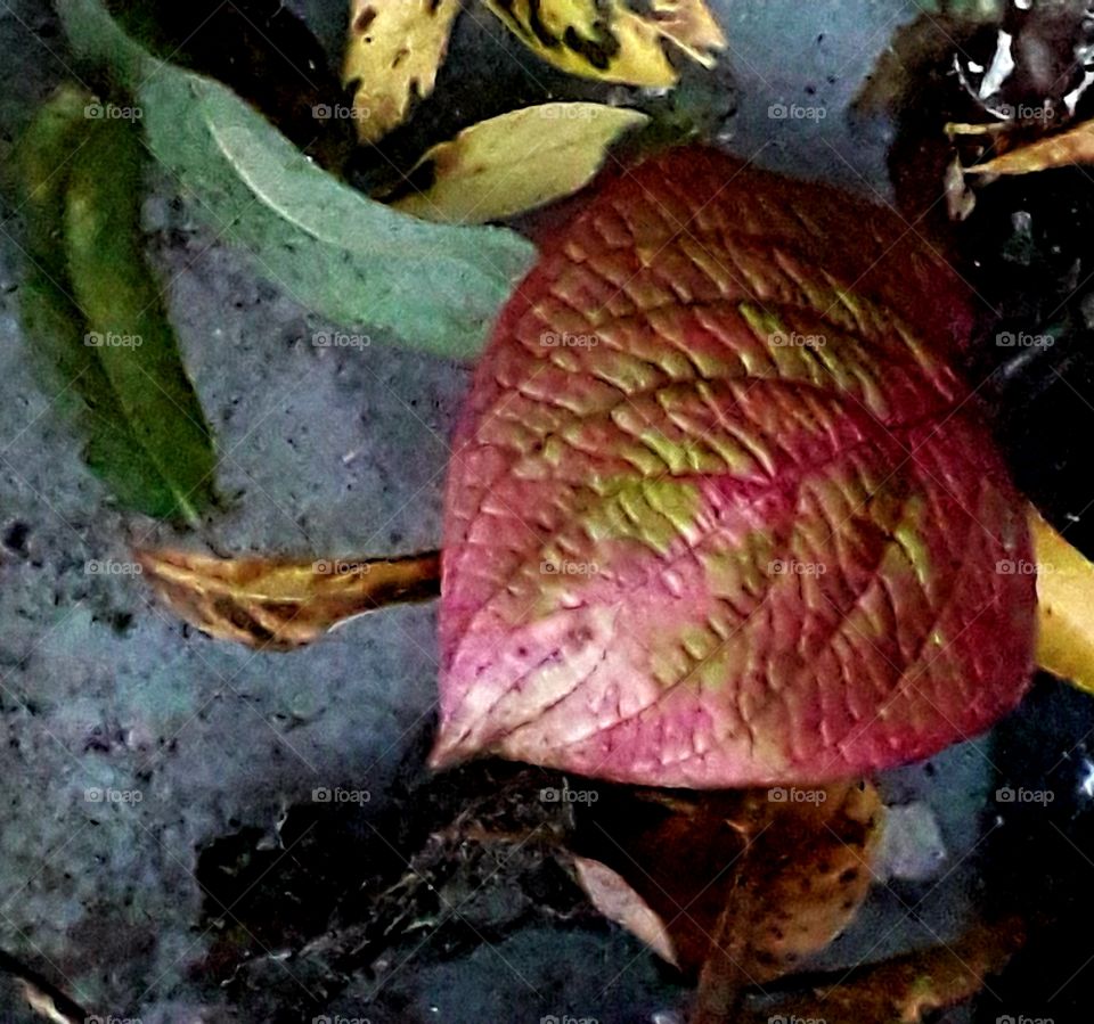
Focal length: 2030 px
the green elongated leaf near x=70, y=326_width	0.017 m
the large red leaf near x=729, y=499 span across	0.077 m
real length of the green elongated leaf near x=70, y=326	0.053 m
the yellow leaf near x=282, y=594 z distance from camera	0.254 m
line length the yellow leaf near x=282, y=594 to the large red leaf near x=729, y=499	0.057 m
